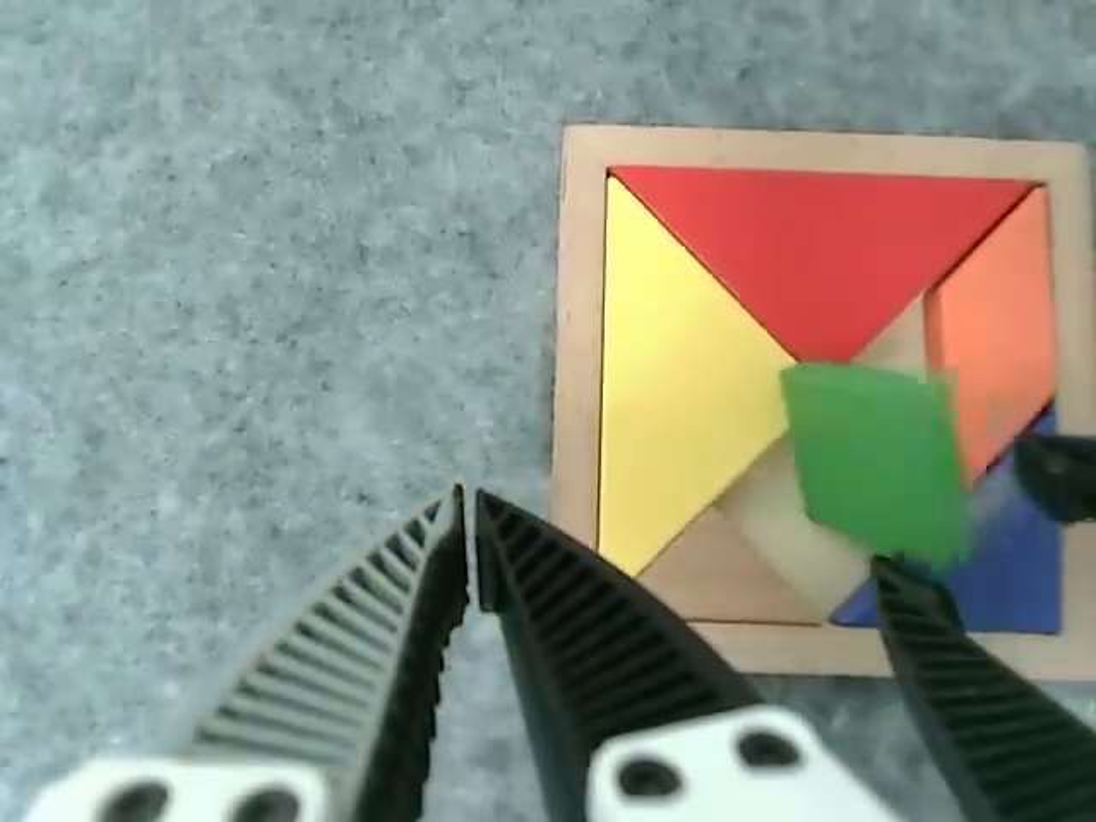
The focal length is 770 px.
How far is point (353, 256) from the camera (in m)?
0.183
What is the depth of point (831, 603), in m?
0.172
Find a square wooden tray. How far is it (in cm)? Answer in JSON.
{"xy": [581, 309], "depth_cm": 17.3}
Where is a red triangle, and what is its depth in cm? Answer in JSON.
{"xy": [821, 240], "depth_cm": 17.4}
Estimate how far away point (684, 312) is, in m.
0.171
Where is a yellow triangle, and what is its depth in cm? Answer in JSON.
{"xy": [677, 386], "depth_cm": 17.0}
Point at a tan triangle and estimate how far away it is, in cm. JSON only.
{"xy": [718, 584], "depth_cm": 16.8}
